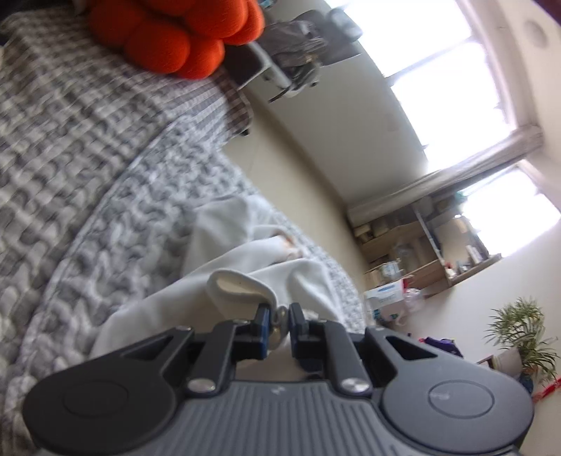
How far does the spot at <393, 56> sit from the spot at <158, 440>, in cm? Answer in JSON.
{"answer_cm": 254.2}

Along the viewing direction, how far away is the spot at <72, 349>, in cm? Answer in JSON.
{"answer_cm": 13.2}

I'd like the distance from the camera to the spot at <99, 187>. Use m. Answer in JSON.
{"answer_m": 0.222}

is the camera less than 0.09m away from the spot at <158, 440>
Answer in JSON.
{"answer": true}

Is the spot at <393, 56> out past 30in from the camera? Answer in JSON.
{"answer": true}

